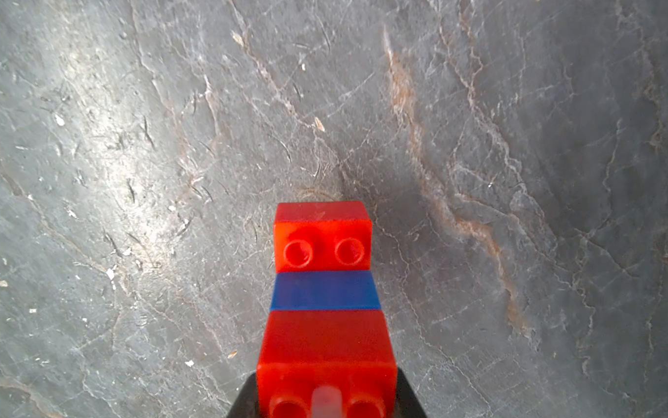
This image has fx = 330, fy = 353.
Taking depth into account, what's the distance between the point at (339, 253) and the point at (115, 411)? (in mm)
About 188 millimeters.
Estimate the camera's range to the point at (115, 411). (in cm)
Somewhere near 19.2 centimeters.
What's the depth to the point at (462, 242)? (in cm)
It's 17.6 centimeters away.
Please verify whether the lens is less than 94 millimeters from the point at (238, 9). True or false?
False
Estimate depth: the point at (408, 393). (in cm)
Around 8.3 centimeters.
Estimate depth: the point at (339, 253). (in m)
Estimated at 0.104 meters.
